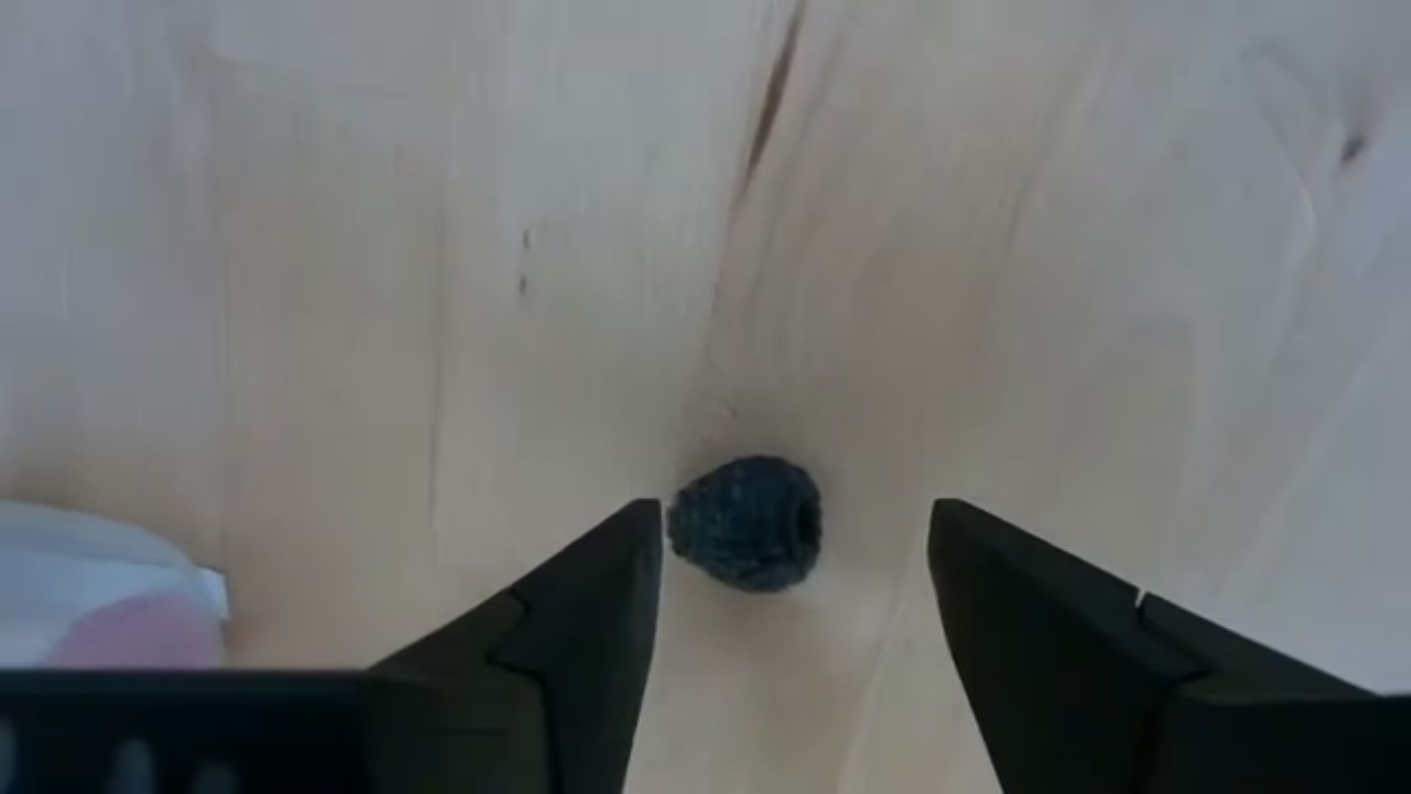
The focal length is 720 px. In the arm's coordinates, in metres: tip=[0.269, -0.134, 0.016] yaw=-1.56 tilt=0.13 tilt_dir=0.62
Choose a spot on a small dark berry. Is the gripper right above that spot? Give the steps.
Small dark berry: pixel (746, 523)
Where the gripper would land: (777, 507)
Gap right in the picture: about -0.005 m
Gap up in the picture: about -0.002 m
Picture right, in the arm's axes = (cos(yaw), sin(yaw)) = (cos(-1.56), sin(-1.56)) = (0.011, -1.000)
Picture up, in the arm's axes = (-sin(yaw), cos(yaw)) = (1.000, 0.011)
Move = gap right * picture right + gap up * picture up = -0.005 * (0.011, -1.000) + (-0.002) * (1.000, 0.011) = (-0.002, 0.005) m
Target = tip + move = (0.269, -0.134) + (-0.002, 0.005) = (0.267, -0.129) m
Distance to move = sqrt((-0.002)^2 + 0.005^2) = 0.005 m
Lined up (within 0.02 m)? 0.005 < 0.02, so yes
